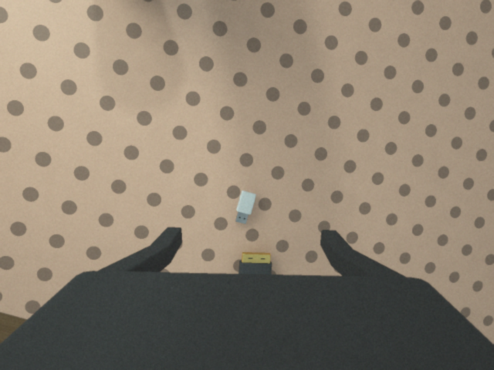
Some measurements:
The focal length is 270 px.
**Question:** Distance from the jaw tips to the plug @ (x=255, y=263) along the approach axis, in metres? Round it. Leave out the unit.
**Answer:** 0.12

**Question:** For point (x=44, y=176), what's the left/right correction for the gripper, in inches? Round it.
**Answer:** left by 8

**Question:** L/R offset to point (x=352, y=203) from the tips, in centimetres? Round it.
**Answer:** right by 12

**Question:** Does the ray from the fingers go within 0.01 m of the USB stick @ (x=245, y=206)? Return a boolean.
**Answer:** false

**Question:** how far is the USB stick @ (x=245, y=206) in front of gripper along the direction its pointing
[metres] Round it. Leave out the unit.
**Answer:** 0.12

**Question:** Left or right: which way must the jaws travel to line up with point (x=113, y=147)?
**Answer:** left

